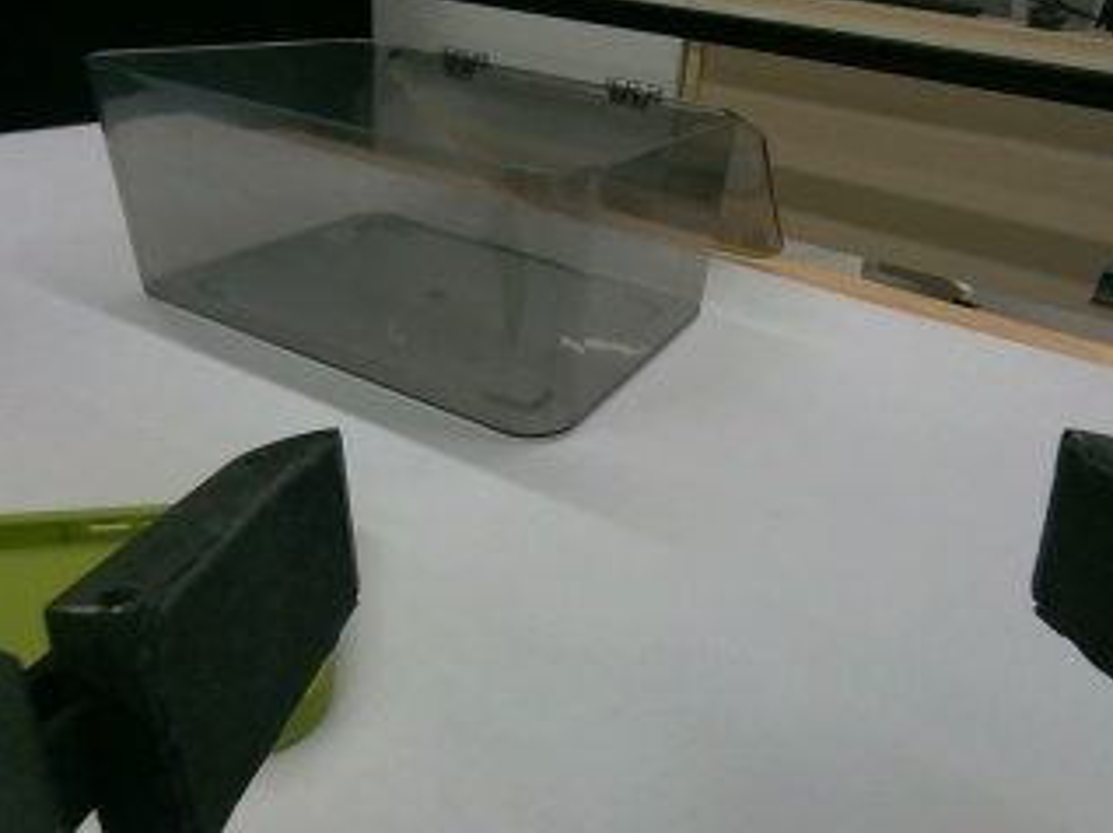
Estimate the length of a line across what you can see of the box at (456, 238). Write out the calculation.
Real span: about 25.0 cm
Endpoints: (118, 177), (700, 282)
Span in pixels = sqrt((700 - 118)^2 + (282 - 177)^2) = 591 px
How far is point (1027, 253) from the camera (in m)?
1.310
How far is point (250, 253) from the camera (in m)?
0.296
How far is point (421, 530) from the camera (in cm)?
23.0
